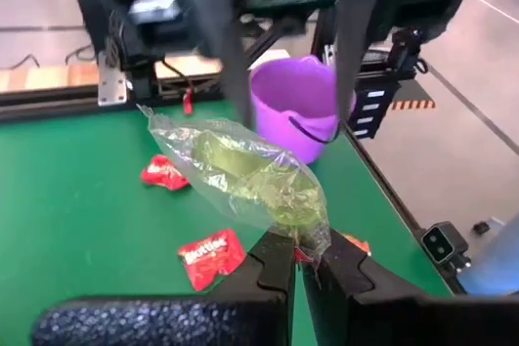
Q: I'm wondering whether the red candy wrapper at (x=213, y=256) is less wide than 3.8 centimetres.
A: No
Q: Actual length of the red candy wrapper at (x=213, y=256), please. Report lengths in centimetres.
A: 7.9 centimetres
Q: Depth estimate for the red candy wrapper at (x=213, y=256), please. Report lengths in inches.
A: 16.5 inches
